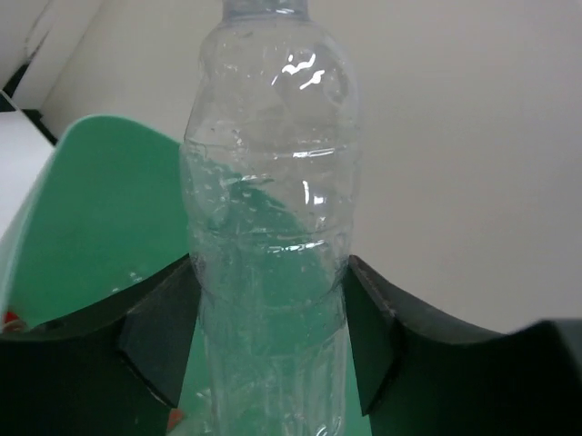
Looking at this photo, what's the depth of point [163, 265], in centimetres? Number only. 31.1
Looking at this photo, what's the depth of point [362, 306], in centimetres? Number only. 11.0
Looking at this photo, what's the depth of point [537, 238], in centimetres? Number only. 41.0
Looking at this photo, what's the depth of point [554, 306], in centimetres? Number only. 43.2
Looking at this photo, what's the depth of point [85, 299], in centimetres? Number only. 31.5
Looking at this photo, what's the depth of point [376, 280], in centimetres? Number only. 11.1
